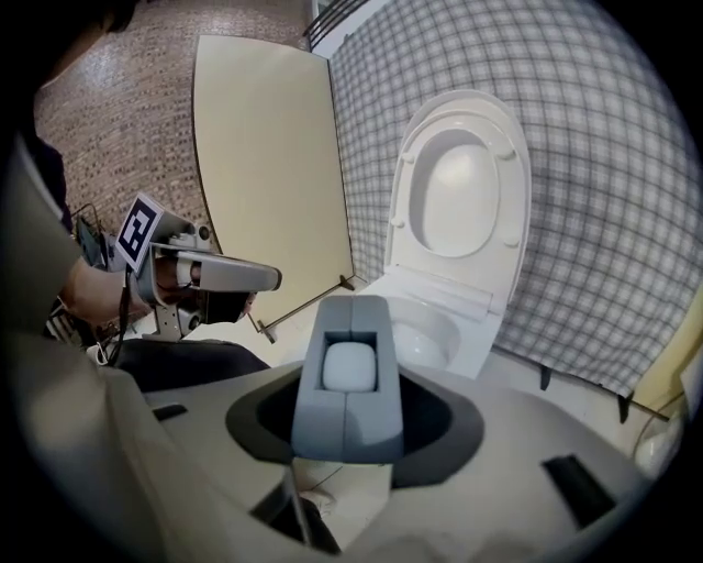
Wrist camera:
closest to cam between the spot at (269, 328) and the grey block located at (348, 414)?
the grey block located at (348, 414)
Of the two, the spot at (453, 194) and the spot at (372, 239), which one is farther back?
the spot at (372, 239)
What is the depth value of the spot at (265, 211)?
about 32.9 in
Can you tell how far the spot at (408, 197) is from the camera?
about 16.8 in
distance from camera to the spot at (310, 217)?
about 41.0 in
